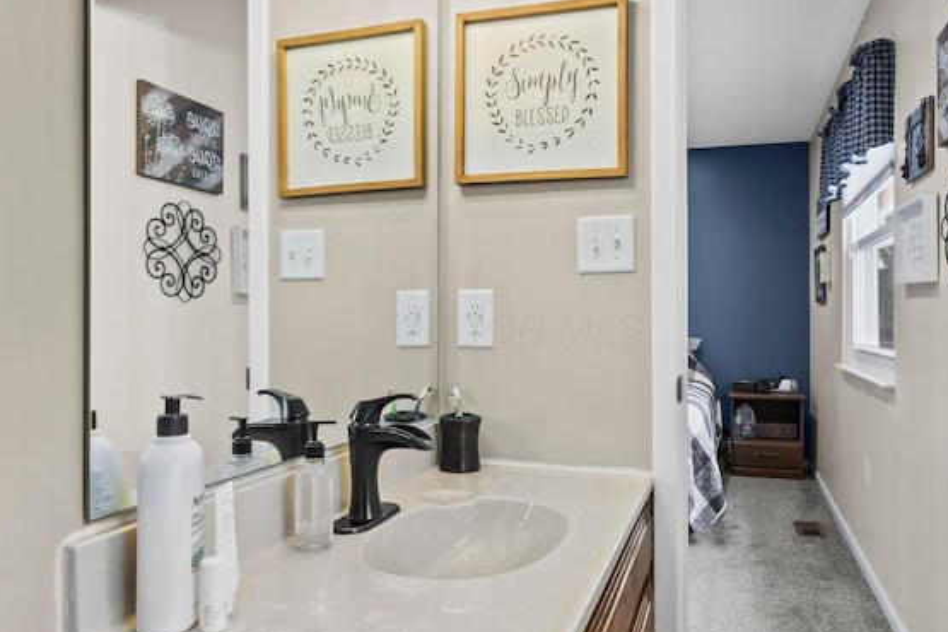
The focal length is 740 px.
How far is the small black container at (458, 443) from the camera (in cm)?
160.3
